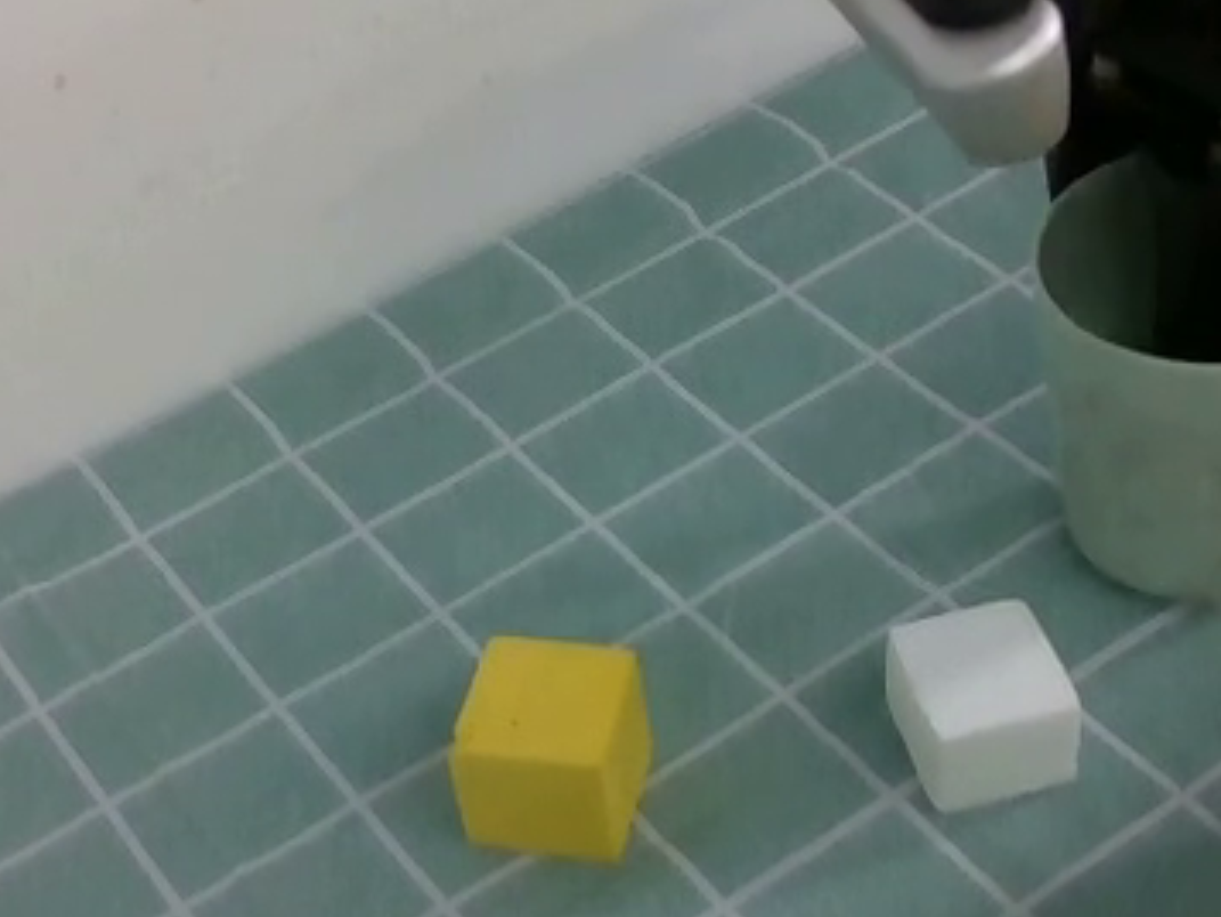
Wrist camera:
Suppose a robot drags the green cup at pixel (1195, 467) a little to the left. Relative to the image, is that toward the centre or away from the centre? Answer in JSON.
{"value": "toward the centre"}
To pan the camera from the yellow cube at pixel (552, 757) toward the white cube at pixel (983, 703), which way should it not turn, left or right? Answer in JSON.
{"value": "left"}
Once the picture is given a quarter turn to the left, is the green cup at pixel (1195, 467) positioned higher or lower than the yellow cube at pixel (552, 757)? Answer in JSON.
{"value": "higher"}
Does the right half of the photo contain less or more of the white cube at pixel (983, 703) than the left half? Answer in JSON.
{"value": "more"}
